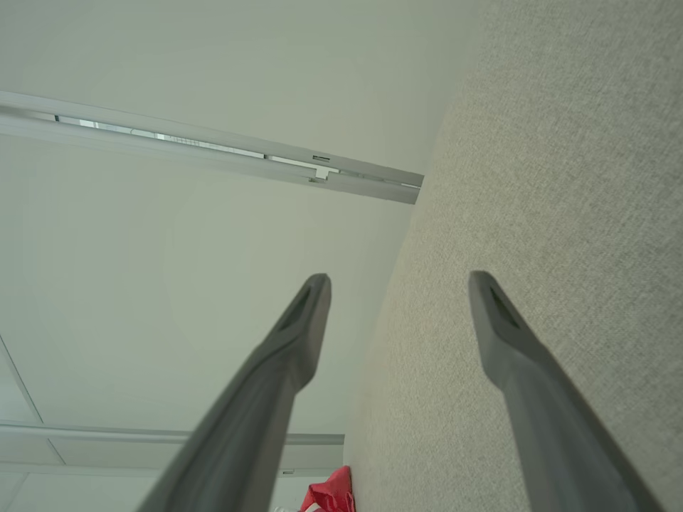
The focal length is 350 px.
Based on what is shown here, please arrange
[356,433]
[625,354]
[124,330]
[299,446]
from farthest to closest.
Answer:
[299,446]
[124,330]
[356,433]
[625,354]

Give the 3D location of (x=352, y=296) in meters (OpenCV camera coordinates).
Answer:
(0.030, 0.104, 0.909)

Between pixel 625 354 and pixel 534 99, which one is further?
pixel 534 99

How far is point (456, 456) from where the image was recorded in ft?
0.795

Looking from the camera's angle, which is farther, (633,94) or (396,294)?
(396,294)

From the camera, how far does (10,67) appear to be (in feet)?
2.066

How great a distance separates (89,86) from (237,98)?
0.248 metres

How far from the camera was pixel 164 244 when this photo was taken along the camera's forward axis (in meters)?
0.779

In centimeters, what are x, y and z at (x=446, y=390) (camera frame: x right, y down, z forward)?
(8.2, 10.5, 26.7)

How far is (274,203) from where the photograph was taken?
2.496 ft

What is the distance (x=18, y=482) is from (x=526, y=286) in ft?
4.958

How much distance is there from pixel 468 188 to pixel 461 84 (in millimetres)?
137

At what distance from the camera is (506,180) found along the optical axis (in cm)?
22.4

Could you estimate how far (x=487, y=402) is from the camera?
21.4 centimetres

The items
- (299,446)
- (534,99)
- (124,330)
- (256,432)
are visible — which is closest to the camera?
(256,432)

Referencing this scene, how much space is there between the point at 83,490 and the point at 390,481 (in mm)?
1164

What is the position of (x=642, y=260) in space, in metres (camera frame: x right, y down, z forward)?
(0.120, 0.002, 0.126)

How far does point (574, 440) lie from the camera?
0.055 metres

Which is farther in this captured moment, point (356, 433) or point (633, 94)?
point (356, 433)

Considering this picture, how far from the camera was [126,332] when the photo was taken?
0.885 meters

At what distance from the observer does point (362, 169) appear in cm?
75.3

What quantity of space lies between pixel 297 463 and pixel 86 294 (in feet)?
2.776

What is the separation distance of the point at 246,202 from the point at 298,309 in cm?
69.1
